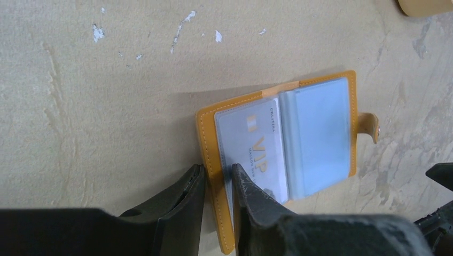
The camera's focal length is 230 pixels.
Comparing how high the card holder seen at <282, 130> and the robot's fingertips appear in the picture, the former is higher.
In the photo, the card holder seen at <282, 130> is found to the right of the gripper.
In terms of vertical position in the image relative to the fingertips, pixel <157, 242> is further down.
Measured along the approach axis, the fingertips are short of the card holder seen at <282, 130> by 3.8 cm.
